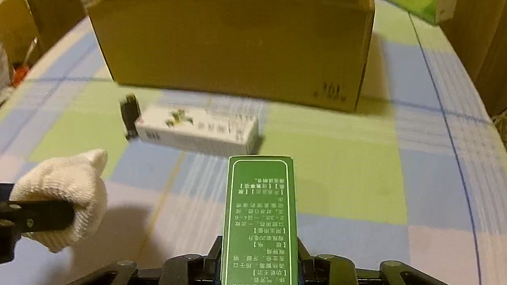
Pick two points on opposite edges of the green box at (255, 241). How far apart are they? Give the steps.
Real size ~ 2.8 cm
Edge pixels: (222, 241), (299, 243)
Size in pixels = sqrt((299 - 222)**2 + (243 - 241)**2) = 77 px
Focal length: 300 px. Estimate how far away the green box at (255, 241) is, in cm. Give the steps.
Depth = focal length * real size / size in pixels = 300 * 2.8 / 77 = 10.9 cm
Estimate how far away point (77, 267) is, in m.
0.23
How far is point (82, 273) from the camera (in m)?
0.23
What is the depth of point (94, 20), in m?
0.31
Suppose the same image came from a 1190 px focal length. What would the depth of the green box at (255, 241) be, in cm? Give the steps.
Depth = focal length * real size / size in pixels = 1190 * 2.8 / 77 = 43.3 cm
